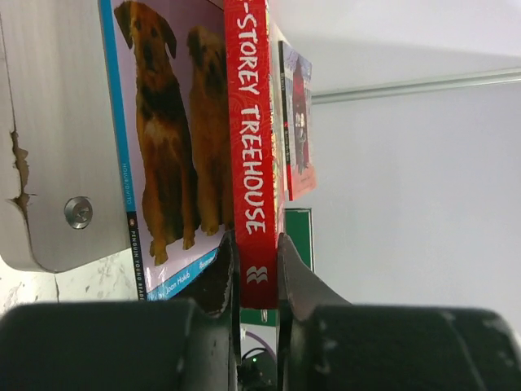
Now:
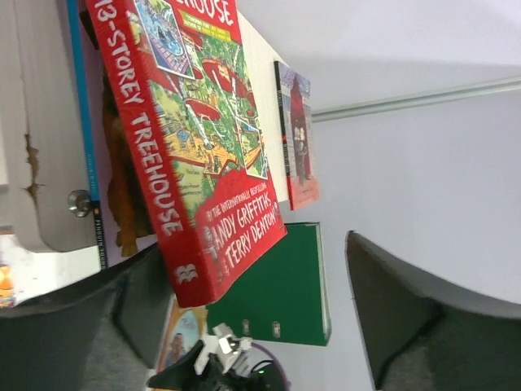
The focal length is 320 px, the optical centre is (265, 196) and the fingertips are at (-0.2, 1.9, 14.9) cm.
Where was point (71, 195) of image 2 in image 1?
[67, 204]
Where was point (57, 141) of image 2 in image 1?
[50, 138]
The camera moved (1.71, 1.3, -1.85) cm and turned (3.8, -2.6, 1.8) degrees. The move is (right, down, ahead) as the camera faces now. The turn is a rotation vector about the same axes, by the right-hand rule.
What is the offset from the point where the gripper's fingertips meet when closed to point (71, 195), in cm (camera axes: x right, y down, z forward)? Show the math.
Match in image 1: (67, 204)
Lens distortion: small
Without the rotation = (67, 204) rotated by (-3.8, 2.6, -1.8) degrees = (86, 231)
Shift in y = 231 - 195 = 36 px
Pixels from centre = 231 - 196 = 35 px
Depth = (focal length * move down - pixels from centre * move ahead) / shift = (320 * 1.3 - 35 * (-1.85)) / 36 = (416 - (-64.75)) / 36 = 480.75 / 36 = 13.4 cm
Right of the camera = (x - centre x) * depth / focal length = (71 - 265) * 13.4 / 320 = -8.1 cm
Down from the camera = (y - centre y) * depth / focal length = (195 - 196) * 13.4 / 320 = 0.0 cm
From the fingertips = (right, down, depth) - fingertips = (-8.1, 0.0, 13.4) - (-0.2, 1.9, 14.9) = (-7.9, -1.9, -1.5) cm
Between the fingers? no
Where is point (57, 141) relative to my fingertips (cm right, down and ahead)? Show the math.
Match in image 1: (50, 138)
Lens distortion: small
Without the rotation = (50, 138) rotated by (-3.8, 2.6, -1.8) degrees = (71, 167)
Shift in y = 167 - 141 = 26 px
Pixels from centre = 167 - 196 = -29 px
Depth = (focal length * move down - pixels from centre * move ahead) / shift = (320 * 1.3 - (-29) * (-1.85)) / 26 = (416 - 53.65) / 26 = 362.35 / 26 = 13.9 cm
Right of the camera ≈ -9.2 cm
Down from the camera ≈ -2.4 cm
From the fingertips = (right, down, depth) - fingertips = (-9.2, -2.4, 13.9) - (-0.2, 1.9, 14.9) = (-9.0, -4.3, -1.0) cm
Between the fingers? no
